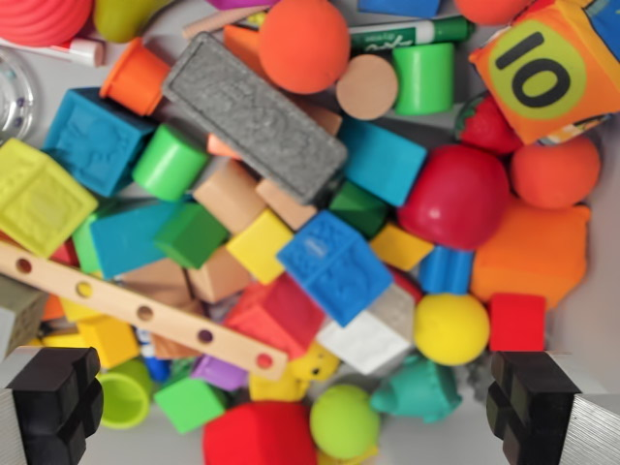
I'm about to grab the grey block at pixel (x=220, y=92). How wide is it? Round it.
Best guess: 5 centimeters.
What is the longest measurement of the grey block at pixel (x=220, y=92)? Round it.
Maybe 13 centimeters.
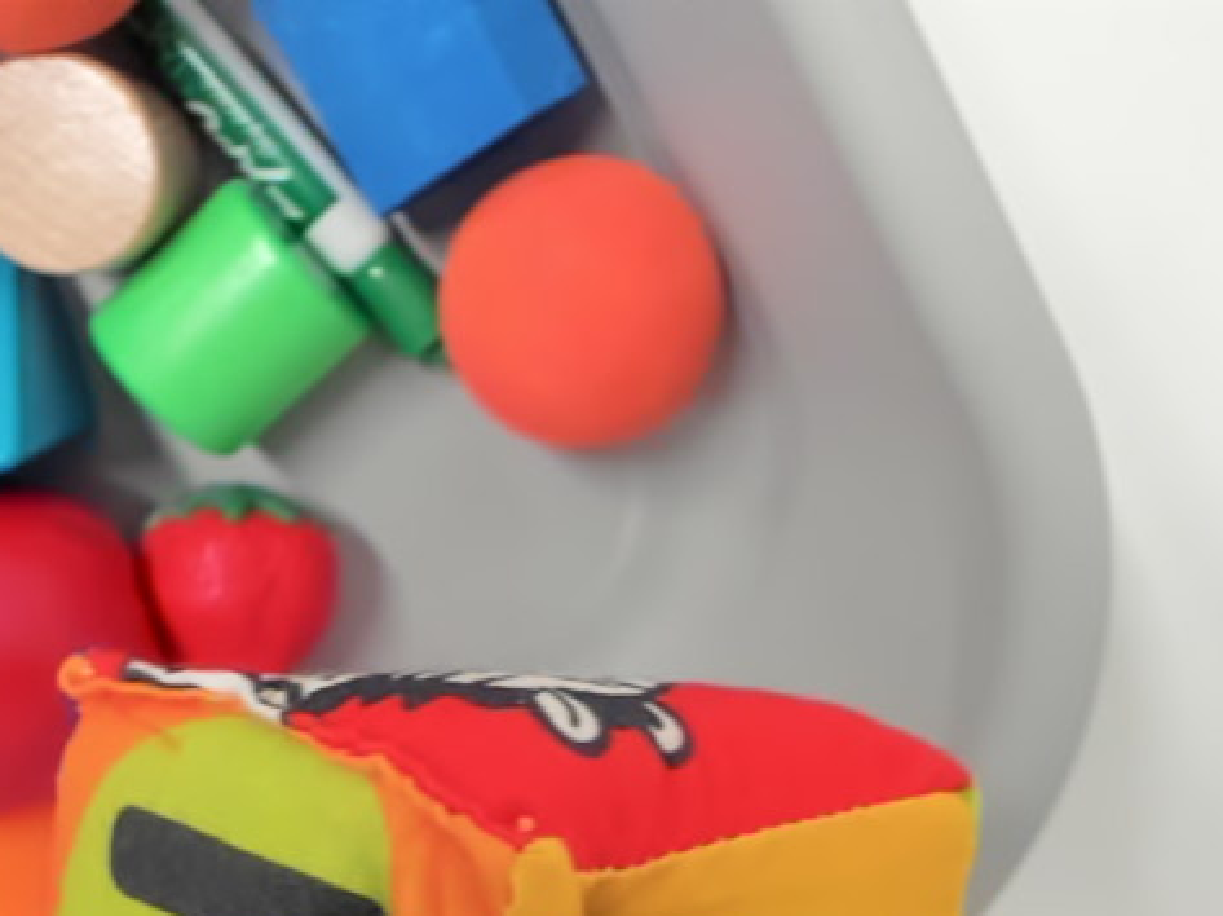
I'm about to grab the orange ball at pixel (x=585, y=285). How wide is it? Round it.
Best guess: 6 centimeters.
